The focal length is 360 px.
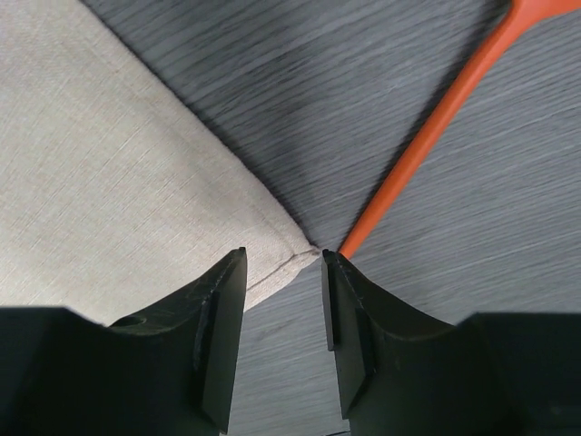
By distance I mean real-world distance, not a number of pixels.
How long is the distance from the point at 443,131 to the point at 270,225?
0.273 ft

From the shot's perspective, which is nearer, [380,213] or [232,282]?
[232,282]

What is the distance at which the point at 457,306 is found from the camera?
0.203 meters

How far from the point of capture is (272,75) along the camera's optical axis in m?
0.127

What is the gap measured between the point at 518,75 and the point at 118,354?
0.151 meters

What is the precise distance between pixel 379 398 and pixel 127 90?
128 mm

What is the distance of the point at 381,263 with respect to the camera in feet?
0.599

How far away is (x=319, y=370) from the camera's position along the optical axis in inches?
9.46

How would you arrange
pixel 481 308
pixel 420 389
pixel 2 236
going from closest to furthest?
pixel 420 389 → pixel 2 236 → pixel 481 308

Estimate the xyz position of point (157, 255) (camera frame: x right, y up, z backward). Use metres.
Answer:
(-0.067, -0.019, -0.177)

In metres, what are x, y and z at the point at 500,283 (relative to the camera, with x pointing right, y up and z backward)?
(0.114, -0.036, -0.192)

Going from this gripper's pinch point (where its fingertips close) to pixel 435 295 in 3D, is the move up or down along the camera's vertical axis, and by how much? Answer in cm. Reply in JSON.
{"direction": "down", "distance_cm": 2.6}

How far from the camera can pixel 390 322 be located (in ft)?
0.242

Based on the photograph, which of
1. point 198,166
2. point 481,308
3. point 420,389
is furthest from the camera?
point 481,308

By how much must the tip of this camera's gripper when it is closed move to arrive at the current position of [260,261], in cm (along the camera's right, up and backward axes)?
(-1.3, -0.4, -3.0)

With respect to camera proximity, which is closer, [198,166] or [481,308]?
[198,166]

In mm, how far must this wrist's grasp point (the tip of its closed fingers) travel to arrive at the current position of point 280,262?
30

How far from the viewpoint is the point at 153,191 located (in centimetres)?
15.5

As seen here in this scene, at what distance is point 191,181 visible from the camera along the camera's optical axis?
0.500 ft

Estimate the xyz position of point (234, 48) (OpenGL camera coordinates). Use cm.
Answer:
(-2.0, 5.8, -12.2)

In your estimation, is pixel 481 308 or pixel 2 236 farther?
pixel 481 308

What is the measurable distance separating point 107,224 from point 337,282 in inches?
4.50

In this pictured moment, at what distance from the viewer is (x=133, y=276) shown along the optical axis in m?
0.186

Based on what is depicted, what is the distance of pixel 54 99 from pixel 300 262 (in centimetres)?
12.2

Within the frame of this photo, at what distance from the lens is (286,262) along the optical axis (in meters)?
0.178

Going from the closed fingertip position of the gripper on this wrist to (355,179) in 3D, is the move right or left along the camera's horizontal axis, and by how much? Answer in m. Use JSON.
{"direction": "right", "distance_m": 0.030}

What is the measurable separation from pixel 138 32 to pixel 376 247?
0.134 m
